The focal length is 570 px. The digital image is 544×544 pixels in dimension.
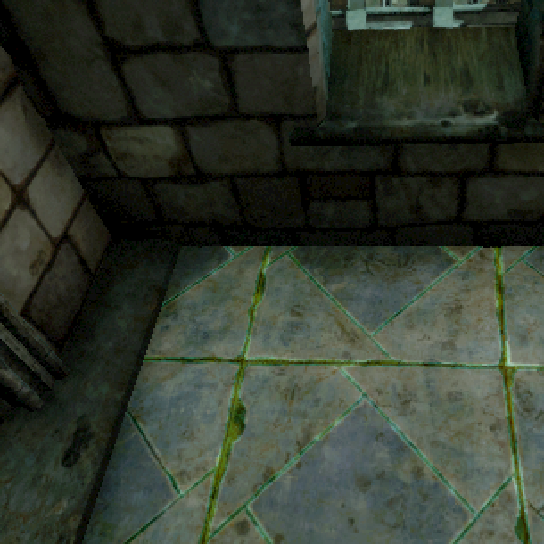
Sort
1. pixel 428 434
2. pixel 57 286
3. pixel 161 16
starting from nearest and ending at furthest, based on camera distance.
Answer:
pixel 161 16 < pixel 428 434 < pixel 57 286

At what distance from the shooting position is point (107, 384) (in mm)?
2694

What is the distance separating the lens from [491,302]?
8.61 ft

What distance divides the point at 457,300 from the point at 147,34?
1778 mm

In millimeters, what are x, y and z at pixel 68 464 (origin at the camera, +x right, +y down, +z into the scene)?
(-780, 749, 2498)

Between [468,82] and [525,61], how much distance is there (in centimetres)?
26

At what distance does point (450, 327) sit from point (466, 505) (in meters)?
0.77

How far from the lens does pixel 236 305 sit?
289cm

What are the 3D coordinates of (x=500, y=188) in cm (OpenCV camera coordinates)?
(106, -39, 250)

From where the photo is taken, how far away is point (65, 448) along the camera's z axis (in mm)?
2546

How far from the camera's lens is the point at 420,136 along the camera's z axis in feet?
7.52

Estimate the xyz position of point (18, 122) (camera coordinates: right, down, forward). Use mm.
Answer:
(-1012, -627, 2469)

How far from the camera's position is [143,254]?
10.3 feet

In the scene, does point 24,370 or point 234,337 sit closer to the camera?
point 24,370

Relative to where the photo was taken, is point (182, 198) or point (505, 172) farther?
point (182, 198)

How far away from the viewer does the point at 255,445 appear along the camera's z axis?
2.44 meters

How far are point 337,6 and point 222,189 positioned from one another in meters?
20.1

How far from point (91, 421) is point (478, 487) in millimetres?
1599

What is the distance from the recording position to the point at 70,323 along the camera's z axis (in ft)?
9.49

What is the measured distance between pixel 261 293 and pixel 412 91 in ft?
4.02

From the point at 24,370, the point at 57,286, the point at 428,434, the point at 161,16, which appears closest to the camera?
the point at 161,16

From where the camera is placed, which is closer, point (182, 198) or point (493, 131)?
point (493, 131)

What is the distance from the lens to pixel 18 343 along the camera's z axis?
2503mm
